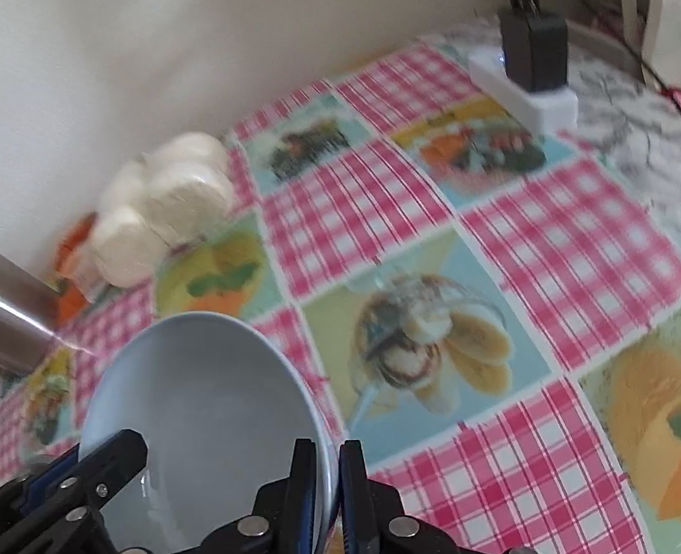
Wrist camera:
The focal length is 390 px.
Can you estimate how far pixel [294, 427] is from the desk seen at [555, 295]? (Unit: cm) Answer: 16.4 centimeters
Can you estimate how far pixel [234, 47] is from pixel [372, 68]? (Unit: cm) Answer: 17.1 centimeters
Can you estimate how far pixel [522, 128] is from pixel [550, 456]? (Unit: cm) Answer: 25.0 centimeters
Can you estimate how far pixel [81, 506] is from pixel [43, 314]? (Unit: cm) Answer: 42.2 centimeters
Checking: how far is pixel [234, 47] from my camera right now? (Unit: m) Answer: 0.418 meters
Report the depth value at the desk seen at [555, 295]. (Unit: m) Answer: 0.200 meters
